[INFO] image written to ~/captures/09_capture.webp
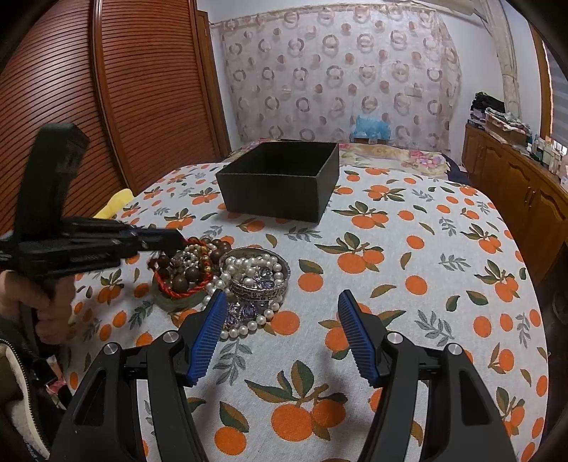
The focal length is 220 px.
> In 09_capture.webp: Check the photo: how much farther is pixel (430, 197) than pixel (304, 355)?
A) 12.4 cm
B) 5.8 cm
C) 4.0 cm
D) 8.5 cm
A) 12.4 cm
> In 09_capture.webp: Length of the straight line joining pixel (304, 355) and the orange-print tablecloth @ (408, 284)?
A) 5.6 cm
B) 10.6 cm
B) 10.6 cm
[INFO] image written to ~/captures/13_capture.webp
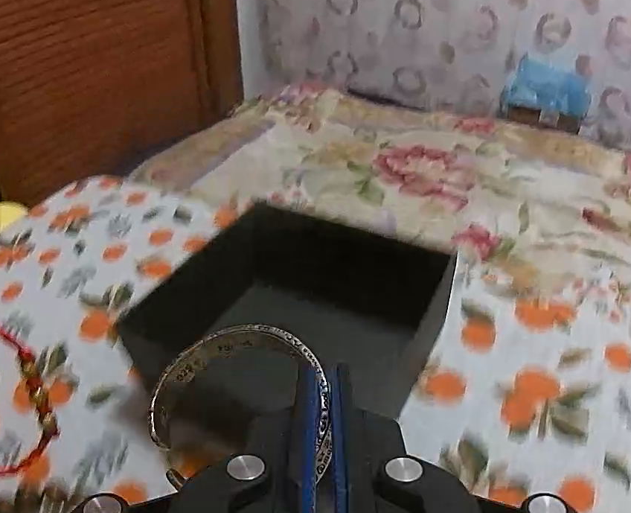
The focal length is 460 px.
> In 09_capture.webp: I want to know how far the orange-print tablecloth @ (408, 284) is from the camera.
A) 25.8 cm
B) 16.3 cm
B) 16.3 cm
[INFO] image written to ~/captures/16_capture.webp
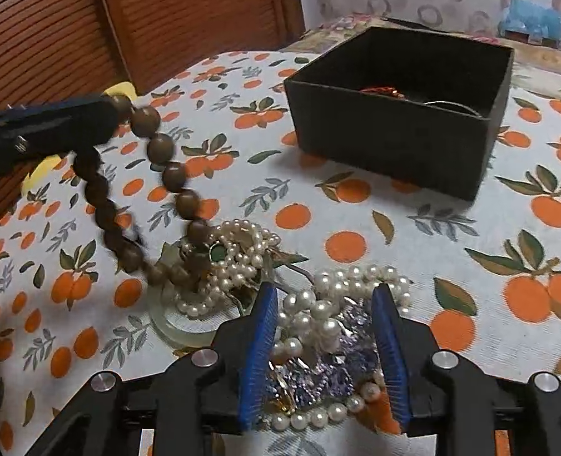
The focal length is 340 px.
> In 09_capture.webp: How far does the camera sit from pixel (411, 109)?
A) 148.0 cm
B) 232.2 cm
A) 148.0 cm
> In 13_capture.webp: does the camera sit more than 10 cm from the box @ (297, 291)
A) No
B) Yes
B) Yes
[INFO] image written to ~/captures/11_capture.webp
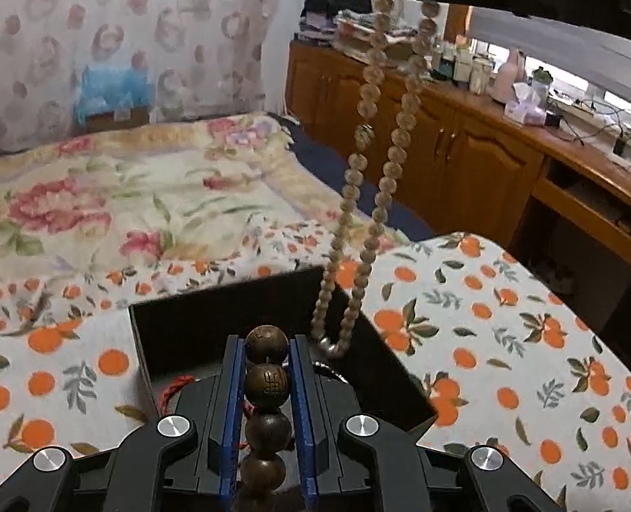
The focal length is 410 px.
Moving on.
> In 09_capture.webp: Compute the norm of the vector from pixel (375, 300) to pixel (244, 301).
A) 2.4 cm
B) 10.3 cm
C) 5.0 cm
B) 10.3 cm
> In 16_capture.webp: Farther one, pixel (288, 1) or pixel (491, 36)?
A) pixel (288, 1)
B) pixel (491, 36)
B) pixel (491, 36)
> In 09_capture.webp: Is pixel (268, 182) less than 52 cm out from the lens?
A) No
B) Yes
B) Yes
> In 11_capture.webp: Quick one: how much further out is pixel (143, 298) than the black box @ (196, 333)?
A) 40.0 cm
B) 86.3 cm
A) 40.0 cm
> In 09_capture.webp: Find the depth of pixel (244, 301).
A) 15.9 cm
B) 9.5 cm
A) 15.9 cm
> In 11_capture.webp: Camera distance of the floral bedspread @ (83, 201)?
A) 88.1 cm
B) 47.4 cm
A) 88.1 cm
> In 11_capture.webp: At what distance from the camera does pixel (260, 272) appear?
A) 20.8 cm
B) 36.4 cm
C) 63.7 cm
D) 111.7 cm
C) 63.7 cm
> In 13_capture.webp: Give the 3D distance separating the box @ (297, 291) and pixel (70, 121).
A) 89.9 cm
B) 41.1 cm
A) 89.9 cm
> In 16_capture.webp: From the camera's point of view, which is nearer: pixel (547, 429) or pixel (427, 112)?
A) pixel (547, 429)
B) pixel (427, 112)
A) pixel (547, 429)
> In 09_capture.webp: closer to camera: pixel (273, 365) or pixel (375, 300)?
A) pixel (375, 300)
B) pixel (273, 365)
B) pixel (273, 365)
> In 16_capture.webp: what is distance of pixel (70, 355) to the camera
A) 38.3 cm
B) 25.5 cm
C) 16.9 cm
C) 16.9 cm
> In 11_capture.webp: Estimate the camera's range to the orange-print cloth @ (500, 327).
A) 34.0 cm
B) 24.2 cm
A) 34.0 cm
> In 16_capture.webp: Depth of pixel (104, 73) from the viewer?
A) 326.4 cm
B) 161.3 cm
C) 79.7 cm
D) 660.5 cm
C) 79.7 cm
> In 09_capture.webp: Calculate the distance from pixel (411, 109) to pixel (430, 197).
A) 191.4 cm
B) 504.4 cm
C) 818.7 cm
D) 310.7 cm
A) 191.4 cm
